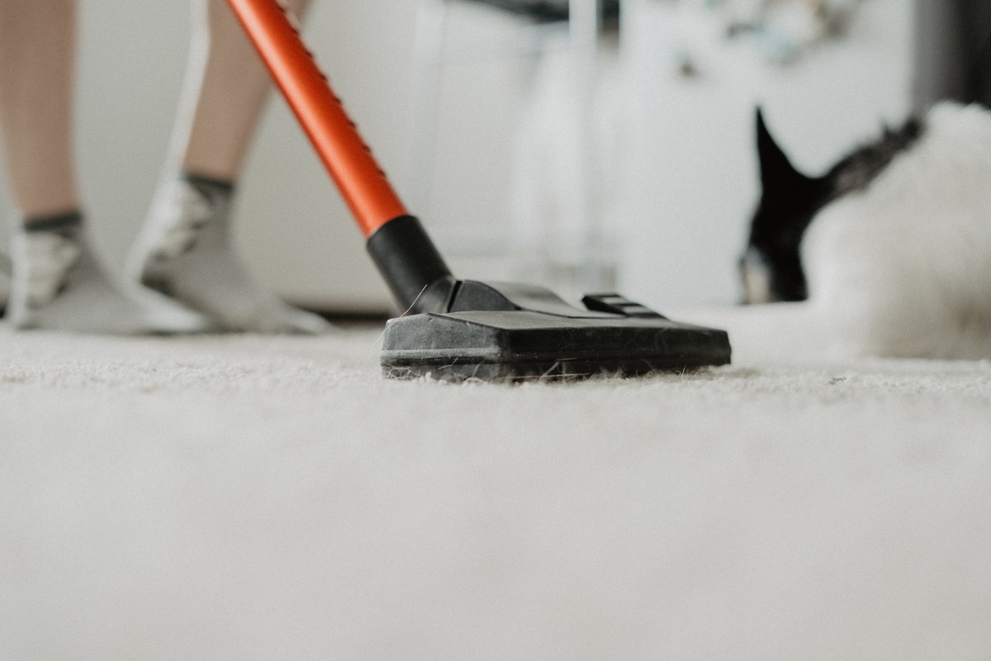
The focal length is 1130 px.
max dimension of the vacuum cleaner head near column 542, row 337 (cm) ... 25.0
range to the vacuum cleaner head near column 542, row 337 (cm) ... 79.8
